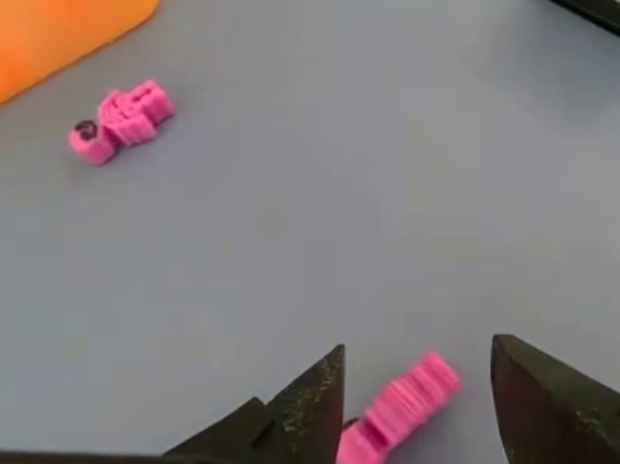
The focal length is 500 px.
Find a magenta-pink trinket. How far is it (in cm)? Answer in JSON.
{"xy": [398, 417], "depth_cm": 11.3}
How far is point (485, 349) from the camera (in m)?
0.13
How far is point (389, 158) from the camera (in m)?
0.16
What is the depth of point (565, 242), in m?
0.14
